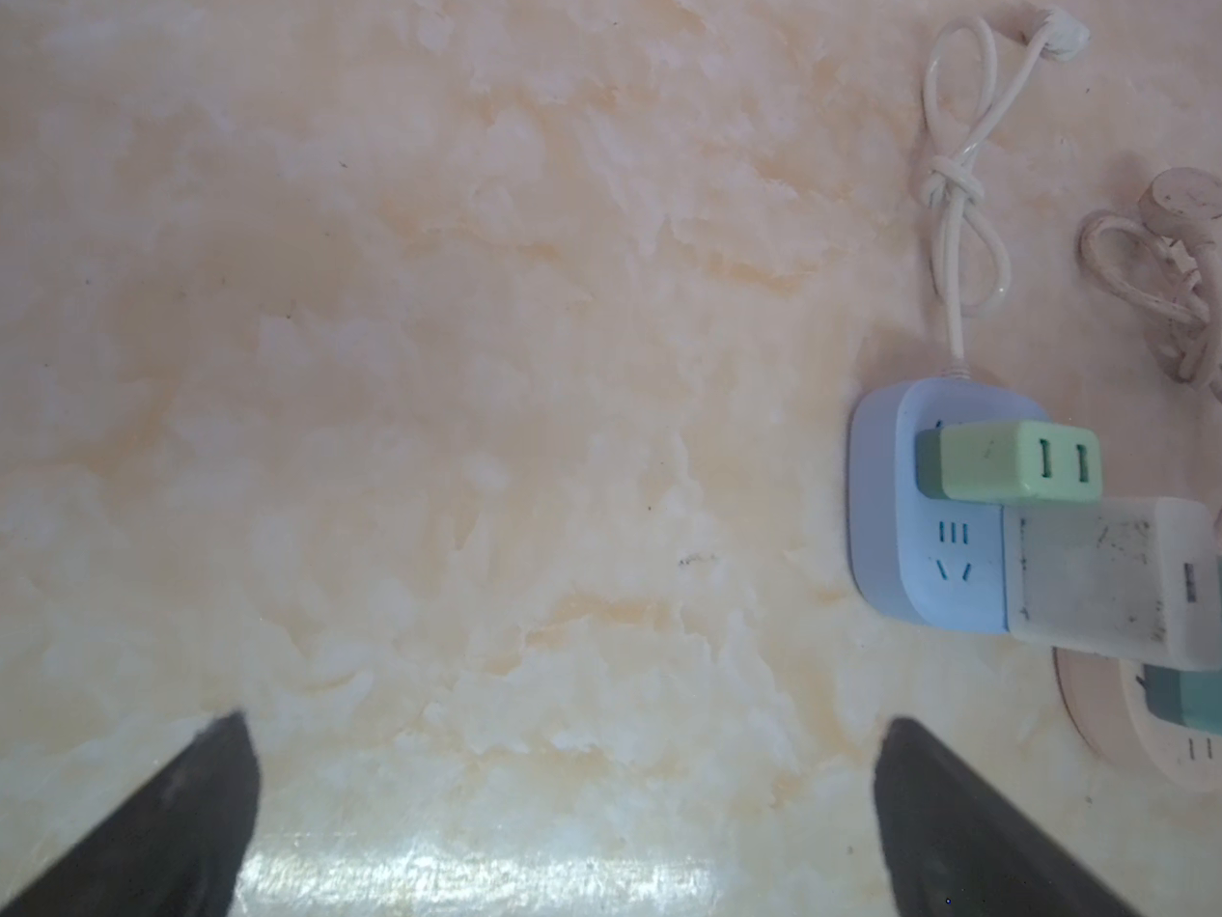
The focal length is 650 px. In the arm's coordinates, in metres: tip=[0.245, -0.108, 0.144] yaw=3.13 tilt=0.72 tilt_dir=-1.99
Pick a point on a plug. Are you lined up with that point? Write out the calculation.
Plug: at (999, 461)
Going straight down, the gripper lands at: (417, 622)
Error right in the image ≈ 0.190 m
Error up in the image ≈ 0.049 m
Image right, in the arm's axes = (cos(yaw), sin(yaw)) = (cos(3.13), sin(3.13)) = (-1.000, 0.012)
Image up, in the arm's axes = (-sin(yaw), cos(yaw)) = (-0.012, -1.000)
Move = error right × image right + error up × image up = 0.190 × (-1.000, 0.012) + 0.049 × (-0.012, -1.000) = (-0.191, -0.047) m
Goal = tip + move = (0.245, -0.108) + (-0.191, -0.047) = (0.054, -0.155) m
Length of the move = √((-0.191)² + (-0.047)²) = 0.197 m
Lined up (within 0.02 m)? 0.197 ≥ 0.02, so no
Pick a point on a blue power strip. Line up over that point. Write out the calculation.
Blue power strip: at (922, 545)
Going straight down, the gripper lands at: (417, 622)
Error right in the image ≈ 0.194 m
Error up in the image ≈ 0.021 m
Image right, in the arm's axes = (cos(yaw), sin(yaw)) = (cos(3.13), sin(3.13)) = (-1.000, 0.012)
Image up, in the arm's axes = (-sin(yaw), cos(yaw)) = (-0.012, -1.000)
Move = error right × image right + error up × image up = 0.194 × (-1.000, 0.012) + 0.021 × (-0.012, -1.000) = (-0.194, -0.019) m
Goal = tip + move = (0.245, -0.108) + (-0.194, -0.019) = (0.051, -0.127) m
Length of the move = √((-0.194)² + (-0.019)²) = 0.195 m
Already lined up (within 0.02 m)? 0.195 ≥ 0.02, so no
